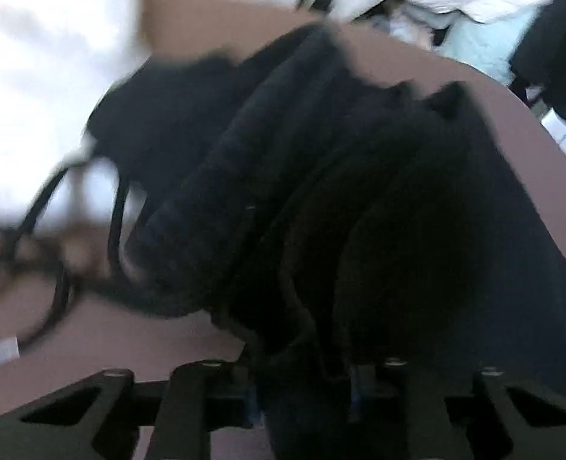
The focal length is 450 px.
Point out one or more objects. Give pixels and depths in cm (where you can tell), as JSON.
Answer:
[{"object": "brown bed", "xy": [124, 346]}, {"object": "black trousers", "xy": [354, 203]}, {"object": "black drawstring", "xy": [49, 251], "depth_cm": 20.9}]

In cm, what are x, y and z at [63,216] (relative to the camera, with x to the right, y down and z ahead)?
(-11.9, -0.9, 22.0)

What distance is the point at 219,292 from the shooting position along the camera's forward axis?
166mm

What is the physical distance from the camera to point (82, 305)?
0.670 feet

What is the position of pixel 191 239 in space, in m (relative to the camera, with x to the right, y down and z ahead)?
(-0.035, 0.003, 0.166)

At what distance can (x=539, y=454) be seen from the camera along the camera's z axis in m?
0.058

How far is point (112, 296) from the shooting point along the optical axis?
0.208 metres

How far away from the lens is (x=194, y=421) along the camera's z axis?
0.078m

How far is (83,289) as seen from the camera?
0.684 ft

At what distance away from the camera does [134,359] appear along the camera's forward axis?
200 mm

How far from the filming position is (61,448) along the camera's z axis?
0.206 ft
